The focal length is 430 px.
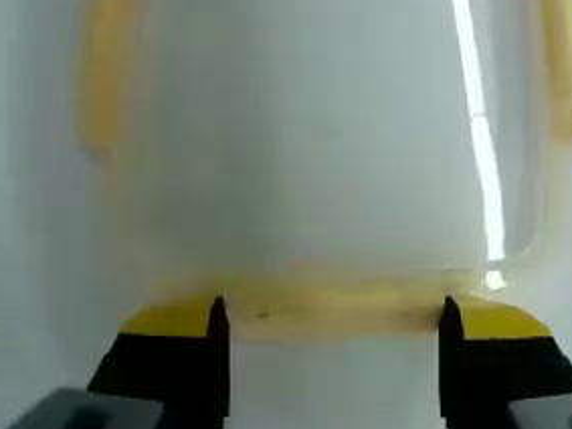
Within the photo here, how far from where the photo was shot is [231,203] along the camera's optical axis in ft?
0.395

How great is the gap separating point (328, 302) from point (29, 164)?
10.7cm

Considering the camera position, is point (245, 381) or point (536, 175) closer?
point (536, 175)

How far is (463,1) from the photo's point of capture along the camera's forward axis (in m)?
0.103

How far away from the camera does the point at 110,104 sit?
0.120 metres

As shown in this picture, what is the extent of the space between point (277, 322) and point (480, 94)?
88 millimetres

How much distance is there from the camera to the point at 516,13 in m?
0.102

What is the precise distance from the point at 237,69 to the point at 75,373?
0.123 metres

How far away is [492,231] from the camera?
0.372 ft

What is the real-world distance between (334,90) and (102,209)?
0.262 feet

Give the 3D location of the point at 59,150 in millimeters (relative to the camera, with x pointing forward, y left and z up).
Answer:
(125, 74, 17)

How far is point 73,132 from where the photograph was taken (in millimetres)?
123

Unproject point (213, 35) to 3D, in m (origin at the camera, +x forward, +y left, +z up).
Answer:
(0.114, 0.022, 0.050)

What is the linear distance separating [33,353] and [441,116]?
168 mm

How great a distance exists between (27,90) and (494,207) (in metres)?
0.154

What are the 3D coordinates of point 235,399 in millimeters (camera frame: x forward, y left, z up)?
(131, 18, -62)

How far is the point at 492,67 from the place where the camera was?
0.347 ft

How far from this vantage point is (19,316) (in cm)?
13.8

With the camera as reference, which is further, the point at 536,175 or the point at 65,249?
the point at 65,249

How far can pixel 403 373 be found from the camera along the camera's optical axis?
12.3 cm
